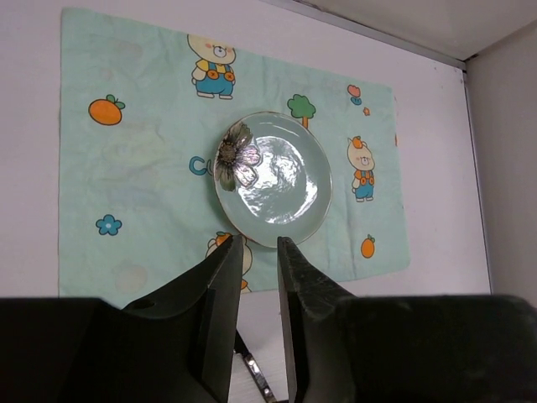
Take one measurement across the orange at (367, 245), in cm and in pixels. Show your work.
Physical size ~ 3.9 cm
Edges: (367, 235), (367, 258)
Size in pixels = 258 - 235 = 23 px
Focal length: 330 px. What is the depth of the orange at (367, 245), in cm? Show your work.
Depth = focal length * physical size / size in pixels = 330 * 3.9 / 23 = 56.0 cm
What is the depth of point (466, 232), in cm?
73.6
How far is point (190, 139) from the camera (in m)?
0.438
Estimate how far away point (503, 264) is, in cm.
78.4
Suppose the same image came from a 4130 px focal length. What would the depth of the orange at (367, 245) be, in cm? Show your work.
Depth = focal length * physical size / size in pixels = 4130 * 3.9 / 23 = 700.3 cm
